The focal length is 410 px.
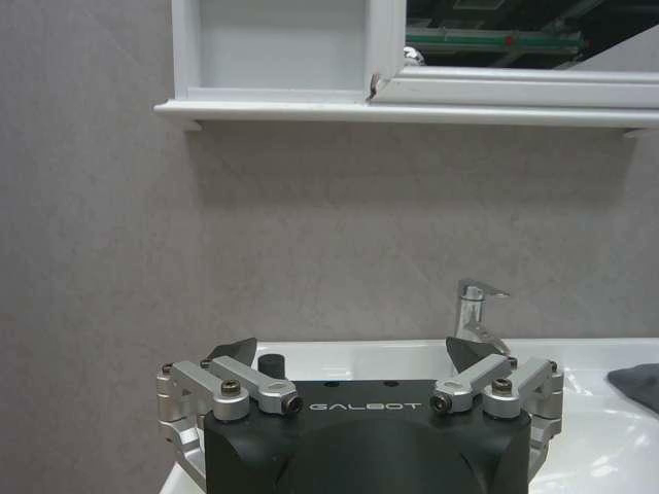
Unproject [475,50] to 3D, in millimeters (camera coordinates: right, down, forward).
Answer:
(224, -313, 623)

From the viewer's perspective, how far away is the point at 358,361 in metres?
0.697

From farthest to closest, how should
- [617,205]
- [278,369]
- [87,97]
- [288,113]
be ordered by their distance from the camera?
[617,205], [87,97], [288,113], [278,369]

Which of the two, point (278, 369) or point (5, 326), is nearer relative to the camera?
point (278, 369)

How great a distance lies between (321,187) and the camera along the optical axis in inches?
27.24

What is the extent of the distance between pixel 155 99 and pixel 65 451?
2.147 ft

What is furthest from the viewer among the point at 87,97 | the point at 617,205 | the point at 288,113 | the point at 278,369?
the point at 617,205

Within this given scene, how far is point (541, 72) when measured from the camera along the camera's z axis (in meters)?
0.583

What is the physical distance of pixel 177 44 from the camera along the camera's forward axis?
560 mm

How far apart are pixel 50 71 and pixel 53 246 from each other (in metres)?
0.287

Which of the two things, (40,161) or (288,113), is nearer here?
(288,113)

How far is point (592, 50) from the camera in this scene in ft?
2.030

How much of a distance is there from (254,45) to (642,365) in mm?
837

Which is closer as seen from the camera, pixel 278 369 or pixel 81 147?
pixel 278 369

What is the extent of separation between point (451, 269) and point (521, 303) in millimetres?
149

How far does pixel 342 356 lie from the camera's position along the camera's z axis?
2.280ft

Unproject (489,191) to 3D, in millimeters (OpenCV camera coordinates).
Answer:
(278, -106, 705)

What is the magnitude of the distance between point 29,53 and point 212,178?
0.349 meters

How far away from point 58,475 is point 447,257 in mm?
819

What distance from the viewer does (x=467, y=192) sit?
2.308ft

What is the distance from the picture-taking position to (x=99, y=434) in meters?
0.734

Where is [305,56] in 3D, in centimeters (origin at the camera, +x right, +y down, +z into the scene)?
(-4.2, -32.4, 66.5)

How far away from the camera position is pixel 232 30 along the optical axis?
652 millimetres
